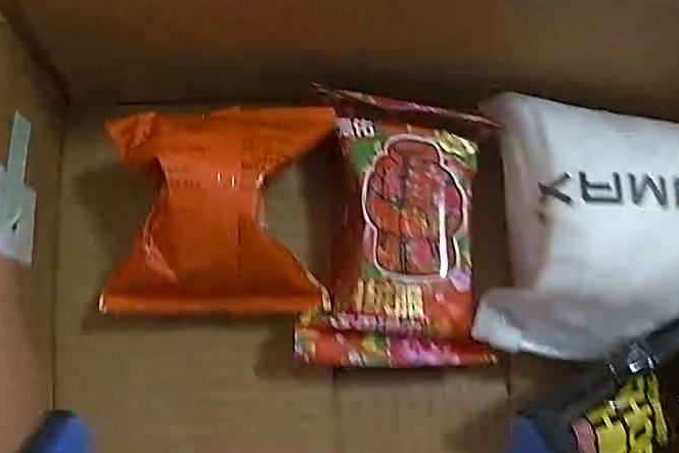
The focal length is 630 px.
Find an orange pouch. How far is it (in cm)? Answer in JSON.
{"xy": [204, 254], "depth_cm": 20.9}
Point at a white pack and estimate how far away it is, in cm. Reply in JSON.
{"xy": [613, 202], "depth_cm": 21.5}
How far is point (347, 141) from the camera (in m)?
0.24
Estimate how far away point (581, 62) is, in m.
0.23
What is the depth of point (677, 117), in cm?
27.6
